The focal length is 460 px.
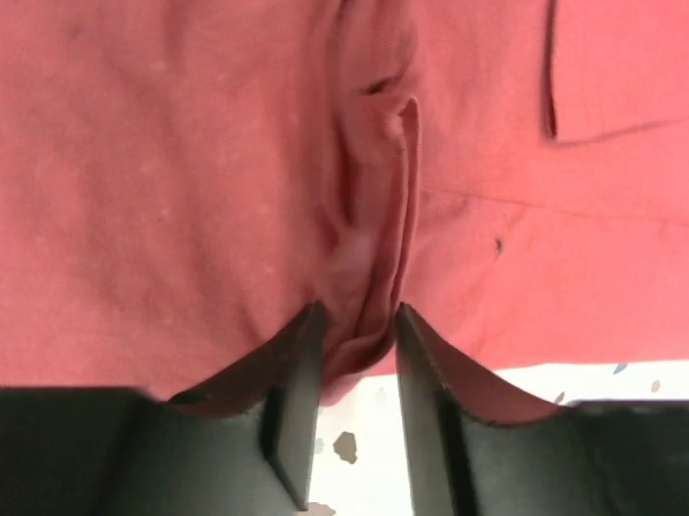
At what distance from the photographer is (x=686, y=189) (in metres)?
0.208

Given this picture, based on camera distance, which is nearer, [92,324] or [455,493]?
[455,493]

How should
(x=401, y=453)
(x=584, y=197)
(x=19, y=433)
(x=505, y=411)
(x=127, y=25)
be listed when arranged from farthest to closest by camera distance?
(x=401, y=453) → (x=584, y=197) → (x=127, y=25) → (x=505, y=411) → (x=19, y=433)

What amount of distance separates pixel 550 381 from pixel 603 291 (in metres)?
0.053

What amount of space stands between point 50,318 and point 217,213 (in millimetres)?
73

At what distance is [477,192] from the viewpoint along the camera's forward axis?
0.188 meters

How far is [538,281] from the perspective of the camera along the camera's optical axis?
0.208m

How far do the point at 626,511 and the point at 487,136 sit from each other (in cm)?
16.8

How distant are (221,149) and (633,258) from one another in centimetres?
19.6

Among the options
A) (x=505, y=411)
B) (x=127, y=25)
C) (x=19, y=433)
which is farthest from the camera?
(x=127, y=25)

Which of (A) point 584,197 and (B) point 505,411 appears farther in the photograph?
(A) point 584,197

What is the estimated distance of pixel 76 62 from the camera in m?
0.146

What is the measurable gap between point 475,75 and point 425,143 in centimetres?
3.2

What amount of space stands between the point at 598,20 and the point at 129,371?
23.3 centimetres

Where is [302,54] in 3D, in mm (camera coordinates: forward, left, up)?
(157, 14, 70)

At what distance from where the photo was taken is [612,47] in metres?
0.180

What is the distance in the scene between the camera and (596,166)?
0.640 ft

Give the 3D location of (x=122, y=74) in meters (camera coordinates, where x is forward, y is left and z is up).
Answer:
(0.150, 0.073, 0.060)

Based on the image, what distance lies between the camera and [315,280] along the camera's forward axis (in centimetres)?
17.3

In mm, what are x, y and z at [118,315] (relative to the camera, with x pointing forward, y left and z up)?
(174, 86, -22)

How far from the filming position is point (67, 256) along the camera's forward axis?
0.538ft

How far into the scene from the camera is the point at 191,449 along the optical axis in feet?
0.156
